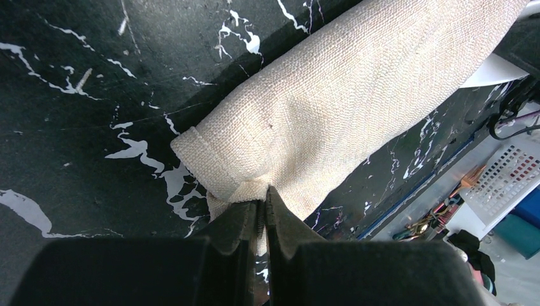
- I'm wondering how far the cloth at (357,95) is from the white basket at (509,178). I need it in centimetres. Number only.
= 75.9
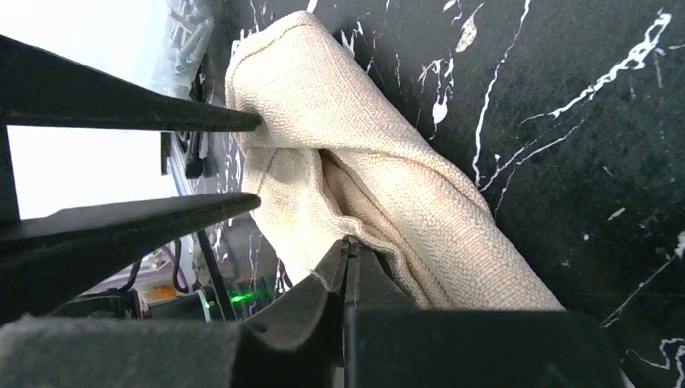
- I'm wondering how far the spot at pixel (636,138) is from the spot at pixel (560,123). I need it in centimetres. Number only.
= 1.6
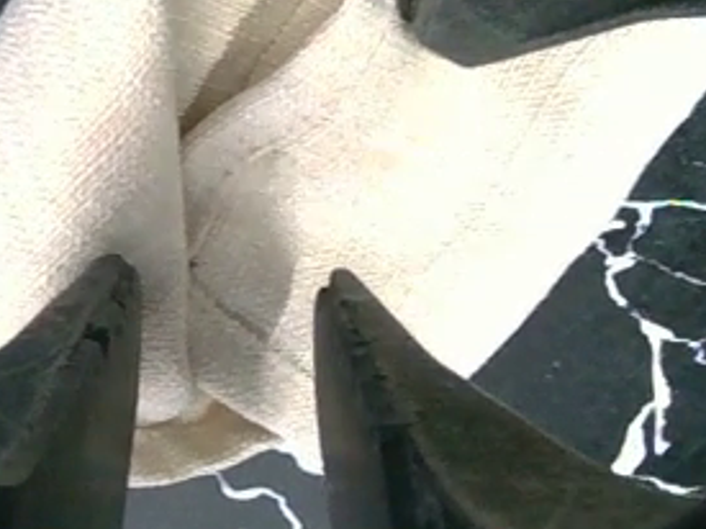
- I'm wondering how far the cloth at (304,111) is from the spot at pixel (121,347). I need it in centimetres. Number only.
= 4.9
